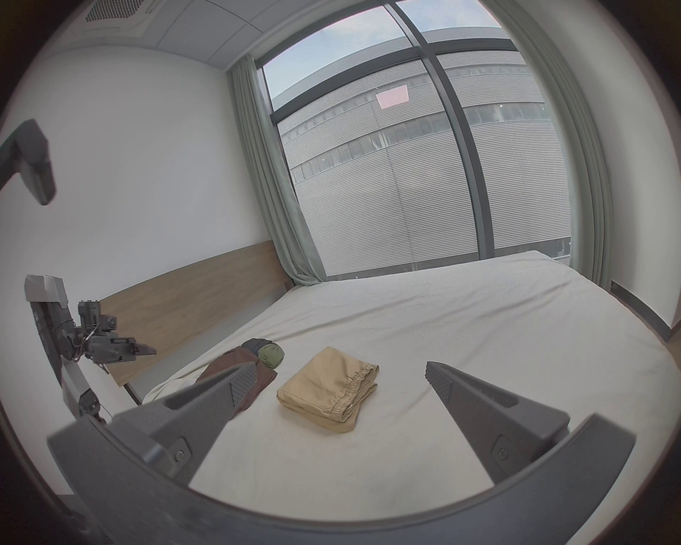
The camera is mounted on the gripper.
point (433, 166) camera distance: 111.3 centimetres
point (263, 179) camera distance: 137.0 centimetres
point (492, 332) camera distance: 46.6 centimetres
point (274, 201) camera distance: 140.7 centimetres
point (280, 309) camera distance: 120.6 centimetres
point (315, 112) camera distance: 124.2 centimetres
